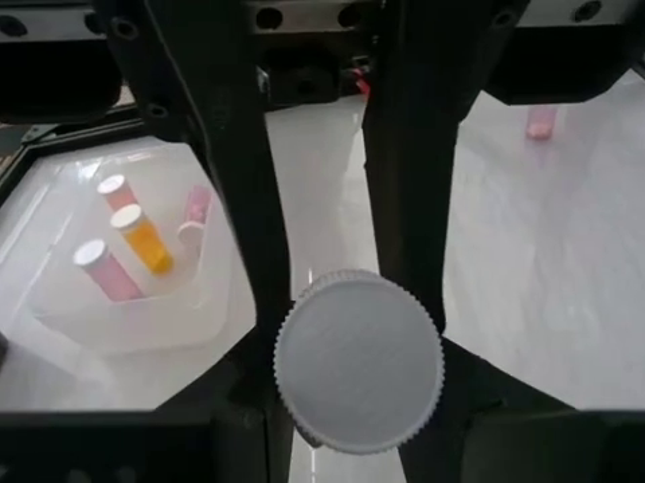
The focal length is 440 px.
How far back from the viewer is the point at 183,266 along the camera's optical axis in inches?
14.83

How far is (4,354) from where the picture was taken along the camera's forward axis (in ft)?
1.116

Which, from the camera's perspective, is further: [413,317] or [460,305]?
[460,305]

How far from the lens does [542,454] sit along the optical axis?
4.5cm

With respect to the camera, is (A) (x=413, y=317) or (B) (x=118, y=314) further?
(B) (x=118, y=314)

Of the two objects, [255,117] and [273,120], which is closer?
[255,117]

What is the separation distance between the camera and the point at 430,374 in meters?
0.068

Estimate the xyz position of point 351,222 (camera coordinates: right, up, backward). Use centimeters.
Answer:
(2.4, 1.7, -37.8)

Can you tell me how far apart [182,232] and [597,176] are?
0.360 metres

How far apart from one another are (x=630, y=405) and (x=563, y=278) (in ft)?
0.291

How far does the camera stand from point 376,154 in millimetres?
92

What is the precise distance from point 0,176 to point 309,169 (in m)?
0.406

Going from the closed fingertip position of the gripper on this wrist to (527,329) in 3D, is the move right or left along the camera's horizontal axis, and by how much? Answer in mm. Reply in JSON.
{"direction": "right", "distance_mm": 125}

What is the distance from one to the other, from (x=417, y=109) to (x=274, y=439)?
64 millimetres

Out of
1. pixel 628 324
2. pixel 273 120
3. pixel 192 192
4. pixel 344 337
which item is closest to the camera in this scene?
pixel 344 337

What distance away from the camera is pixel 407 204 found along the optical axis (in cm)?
8.2

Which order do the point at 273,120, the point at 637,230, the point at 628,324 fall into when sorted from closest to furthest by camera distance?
1. the point at 628,324
2. the point at 637,230
3. the point at 273,120

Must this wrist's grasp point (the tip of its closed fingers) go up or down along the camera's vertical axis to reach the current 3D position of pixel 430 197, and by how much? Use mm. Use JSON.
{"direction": "up", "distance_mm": 28}

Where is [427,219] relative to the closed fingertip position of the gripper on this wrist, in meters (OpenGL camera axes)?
(0.015, 0.024, 0.028)

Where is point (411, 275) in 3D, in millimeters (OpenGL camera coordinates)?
(16, -6, -81)

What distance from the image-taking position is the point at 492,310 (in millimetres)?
295

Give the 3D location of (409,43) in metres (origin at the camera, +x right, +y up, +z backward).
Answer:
(0.016, 0.037, -0.082)

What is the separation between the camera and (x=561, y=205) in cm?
34.7

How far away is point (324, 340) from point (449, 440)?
2.4 centimetres

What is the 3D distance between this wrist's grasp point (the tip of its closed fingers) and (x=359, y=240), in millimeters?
254

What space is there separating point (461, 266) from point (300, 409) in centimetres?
27.9

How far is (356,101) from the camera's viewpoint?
516 millimetres
